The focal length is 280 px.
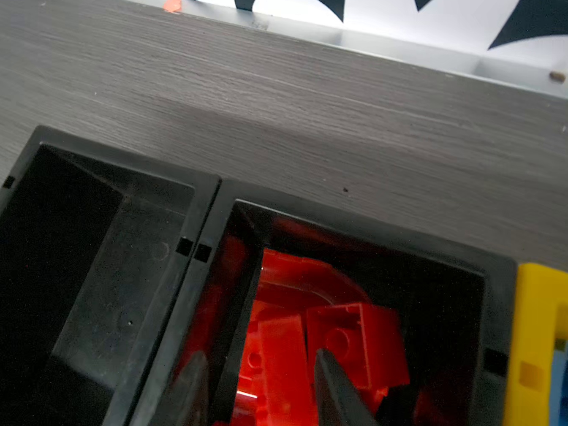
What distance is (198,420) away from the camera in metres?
0.09

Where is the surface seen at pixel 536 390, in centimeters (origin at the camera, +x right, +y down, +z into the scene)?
(7.8, 5.1, 9.6)

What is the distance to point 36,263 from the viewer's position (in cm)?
16.2

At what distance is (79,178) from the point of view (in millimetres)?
174

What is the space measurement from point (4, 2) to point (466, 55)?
530mm

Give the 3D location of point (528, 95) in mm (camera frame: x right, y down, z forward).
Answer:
(177, -81, 217)

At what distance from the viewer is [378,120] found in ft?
0.73

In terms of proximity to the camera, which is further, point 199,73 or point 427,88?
point 199,73

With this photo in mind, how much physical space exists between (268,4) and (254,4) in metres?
0.02

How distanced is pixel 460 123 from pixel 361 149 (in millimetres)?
73

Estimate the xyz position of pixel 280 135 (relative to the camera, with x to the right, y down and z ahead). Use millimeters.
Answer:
(-4, -59, 228)

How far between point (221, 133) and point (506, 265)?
19.9 cm

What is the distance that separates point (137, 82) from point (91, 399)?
0.804 feet

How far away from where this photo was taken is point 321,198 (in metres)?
0.21

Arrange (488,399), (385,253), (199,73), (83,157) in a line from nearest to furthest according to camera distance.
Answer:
(488,399) < (385,253) < (83,157) < (199,73)

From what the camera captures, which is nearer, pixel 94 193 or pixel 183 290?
pixel 183 290

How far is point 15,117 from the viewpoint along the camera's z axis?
26.7 cm

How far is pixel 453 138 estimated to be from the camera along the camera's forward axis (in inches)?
8.38

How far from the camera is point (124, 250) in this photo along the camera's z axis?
0.20 metres

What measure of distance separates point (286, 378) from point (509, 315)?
85mm

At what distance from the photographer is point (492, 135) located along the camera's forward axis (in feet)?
0.69

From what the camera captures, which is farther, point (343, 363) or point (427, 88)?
point (427, 88)

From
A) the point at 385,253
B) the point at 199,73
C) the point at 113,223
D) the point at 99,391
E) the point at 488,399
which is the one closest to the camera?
the point at 488,399
